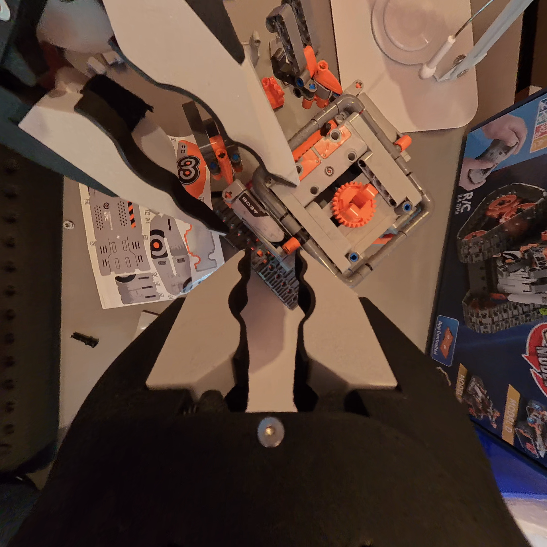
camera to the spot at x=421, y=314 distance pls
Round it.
28 cm
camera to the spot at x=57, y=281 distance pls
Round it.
22 cm
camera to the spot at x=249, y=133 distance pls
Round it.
10 cm
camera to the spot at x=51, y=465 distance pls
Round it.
23 cm
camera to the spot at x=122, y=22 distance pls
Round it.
7 cm
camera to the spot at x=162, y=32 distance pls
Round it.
7 cm
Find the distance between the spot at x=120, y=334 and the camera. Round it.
24 cm
